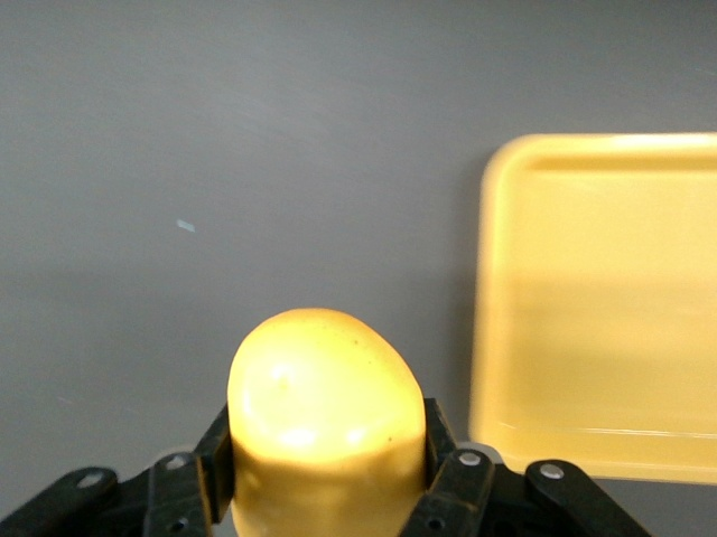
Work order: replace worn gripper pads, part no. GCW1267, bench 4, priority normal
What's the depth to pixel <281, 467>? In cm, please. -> roughly 11.7 cm
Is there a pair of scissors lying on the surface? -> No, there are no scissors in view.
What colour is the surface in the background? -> Grey
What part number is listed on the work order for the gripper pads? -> The part number listed is GCW1267.
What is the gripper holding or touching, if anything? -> It is holding a smooth, rounded yellow object between its black fingers.
